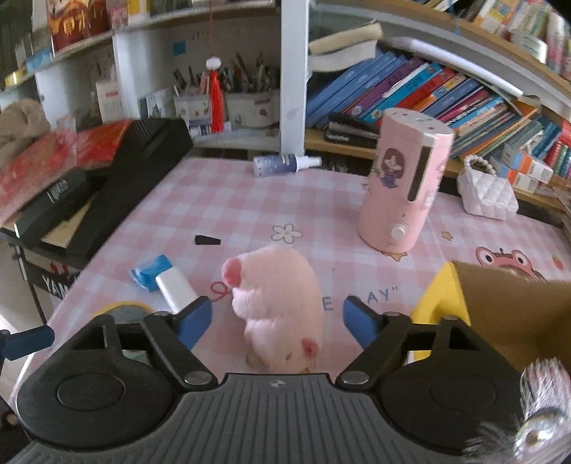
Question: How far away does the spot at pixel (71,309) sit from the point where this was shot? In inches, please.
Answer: 9.3 in

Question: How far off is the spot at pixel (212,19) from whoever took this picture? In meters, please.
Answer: 0.518 m

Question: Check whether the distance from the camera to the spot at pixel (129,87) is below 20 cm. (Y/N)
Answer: N

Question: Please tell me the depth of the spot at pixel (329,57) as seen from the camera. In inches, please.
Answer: 14.4 in

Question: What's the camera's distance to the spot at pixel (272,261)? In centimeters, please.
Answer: 20.2 cm

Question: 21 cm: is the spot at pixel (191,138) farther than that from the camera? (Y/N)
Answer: Y

